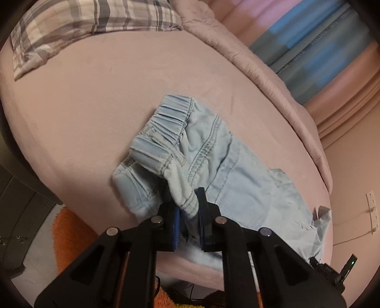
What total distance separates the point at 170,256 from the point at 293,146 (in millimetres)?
551

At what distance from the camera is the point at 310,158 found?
1.996 ft

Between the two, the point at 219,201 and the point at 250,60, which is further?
the point at 250,60

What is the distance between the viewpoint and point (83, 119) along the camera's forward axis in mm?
127

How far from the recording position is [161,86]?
0.706 feet

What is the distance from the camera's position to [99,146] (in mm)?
127

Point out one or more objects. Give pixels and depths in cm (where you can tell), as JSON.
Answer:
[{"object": "orange rug", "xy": [69, 234]}, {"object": "elastic waistband", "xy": [166, 118], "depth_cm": 12.6}, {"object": "wall socket", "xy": [371, 203]}, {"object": "rolled pink quilt", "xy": [272, 78]}, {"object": "pink bed", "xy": [94, 94], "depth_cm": 14.7}, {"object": "plaid pillow", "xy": [90, 21]}]

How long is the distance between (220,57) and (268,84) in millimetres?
267

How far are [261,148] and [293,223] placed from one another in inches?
7.19

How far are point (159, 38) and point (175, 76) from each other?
0.693 ft

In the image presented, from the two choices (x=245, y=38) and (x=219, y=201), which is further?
(x=245, y=38)

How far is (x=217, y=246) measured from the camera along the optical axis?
2.49 inches

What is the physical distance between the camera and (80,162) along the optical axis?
11.1 centimetres

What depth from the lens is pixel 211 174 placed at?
0.151m

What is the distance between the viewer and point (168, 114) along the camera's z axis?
0.129 metres

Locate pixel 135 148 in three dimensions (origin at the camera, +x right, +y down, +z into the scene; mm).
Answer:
(-38, -5, 100)

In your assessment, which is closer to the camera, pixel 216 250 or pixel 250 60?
pixel 216 250

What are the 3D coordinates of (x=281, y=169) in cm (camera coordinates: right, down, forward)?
(22.6, 3.3, 30.5)
